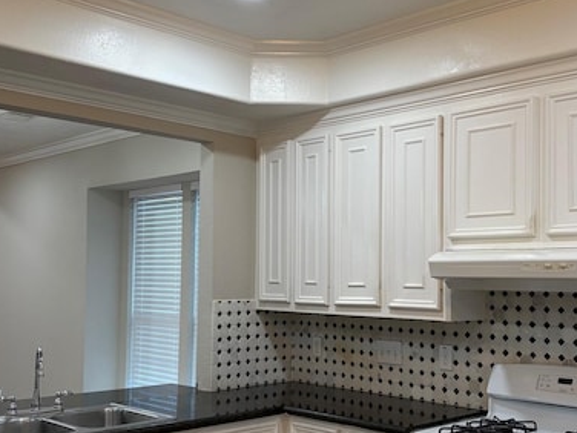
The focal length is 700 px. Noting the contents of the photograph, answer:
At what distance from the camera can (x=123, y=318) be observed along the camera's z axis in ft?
18.6

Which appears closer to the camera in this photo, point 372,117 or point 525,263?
point 525,263

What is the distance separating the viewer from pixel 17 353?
6504mm

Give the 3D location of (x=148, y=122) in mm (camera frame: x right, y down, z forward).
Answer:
(-694, -468, 3569)

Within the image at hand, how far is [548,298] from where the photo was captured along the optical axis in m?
2.94

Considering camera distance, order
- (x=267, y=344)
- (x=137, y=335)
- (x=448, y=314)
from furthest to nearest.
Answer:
(x=137, y=335)
(x=267, y=344)
(x=448, y=314)

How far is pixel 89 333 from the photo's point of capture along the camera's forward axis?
549 centimetres

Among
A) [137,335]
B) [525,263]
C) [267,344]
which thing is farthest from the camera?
[137,335]

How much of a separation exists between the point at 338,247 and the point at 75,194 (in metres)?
3.01

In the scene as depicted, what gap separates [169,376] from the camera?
510 centimetres

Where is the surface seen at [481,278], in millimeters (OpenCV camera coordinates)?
(791, 255, 2831)

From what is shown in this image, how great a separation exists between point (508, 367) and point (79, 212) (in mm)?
3815

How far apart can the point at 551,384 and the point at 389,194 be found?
1.11 m

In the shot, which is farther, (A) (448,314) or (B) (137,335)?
(B) (137,335)

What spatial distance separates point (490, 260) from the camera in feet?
8.82

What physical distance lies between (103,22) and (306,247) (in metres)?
1.46

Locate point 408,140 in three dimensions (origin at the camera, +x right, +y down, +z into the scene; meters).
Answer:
(0.56, -0.35, 3.22)

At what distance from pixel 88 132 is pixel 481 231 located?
3630 mm

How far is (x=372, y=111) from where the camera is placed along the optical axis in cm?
341

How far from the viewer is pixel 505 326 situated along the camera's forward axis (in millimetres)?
3092

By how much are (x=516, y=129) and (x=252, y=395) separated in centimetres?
188

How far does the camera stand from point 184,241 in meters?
4.85

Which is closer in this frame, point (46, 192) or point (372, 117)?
point (372, 117)
